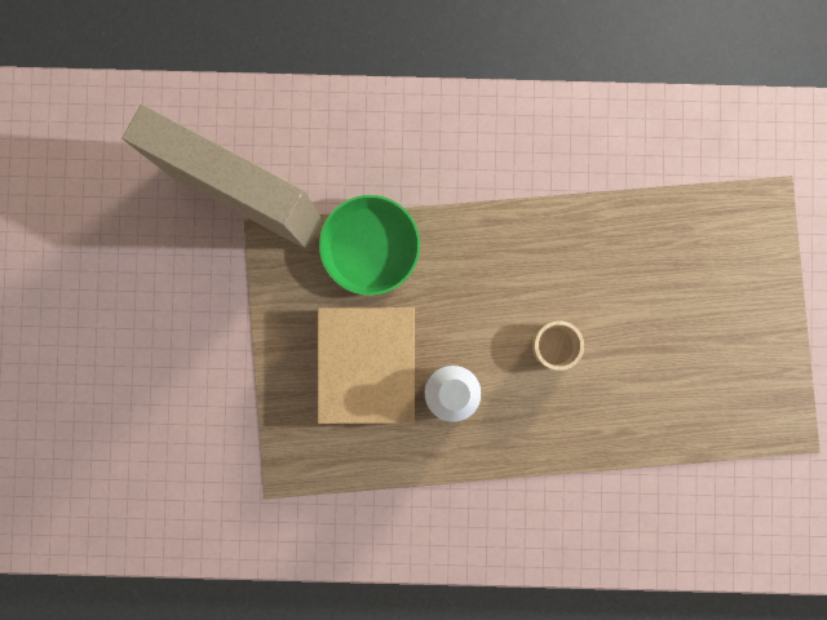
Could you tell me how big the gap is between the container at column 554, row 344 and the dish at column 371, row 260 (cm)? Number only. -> 14.5
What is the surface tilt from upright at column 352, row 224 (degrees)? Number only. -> 89
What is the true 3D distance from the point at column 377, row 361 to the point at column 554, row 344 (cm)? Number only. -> 19.6
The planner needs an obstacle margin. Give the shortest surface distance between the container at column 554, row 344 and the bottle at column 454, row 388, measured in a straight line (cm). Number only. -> 6.9
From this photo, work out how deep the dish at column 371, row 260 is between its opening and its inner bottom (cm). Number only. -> 3.1
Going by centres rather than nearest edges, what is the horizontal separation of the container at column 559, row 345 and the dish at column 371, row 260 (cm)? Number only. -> 22.4
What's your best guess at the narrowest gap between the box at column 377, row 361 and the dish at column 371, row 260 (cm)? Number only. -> 1.4
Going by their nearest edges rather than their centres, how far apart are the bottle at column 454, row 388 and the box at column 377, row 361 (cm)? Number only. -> 1.0
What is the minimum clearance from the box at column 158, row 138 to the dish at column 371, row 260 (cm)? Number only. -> 0.8
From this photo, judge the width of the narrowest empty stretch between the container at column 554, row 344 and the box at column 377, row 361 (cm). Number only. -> 12.4
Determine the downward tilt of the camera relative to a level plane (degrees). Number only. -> 87
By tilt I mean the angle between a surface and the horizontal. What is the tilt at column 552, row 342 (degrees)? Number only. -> 0
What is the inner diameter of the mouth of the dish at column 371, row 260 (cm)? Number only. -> 10.0
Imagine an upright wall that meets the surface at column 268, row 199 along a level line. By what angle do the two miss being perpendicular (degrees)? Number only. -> 0
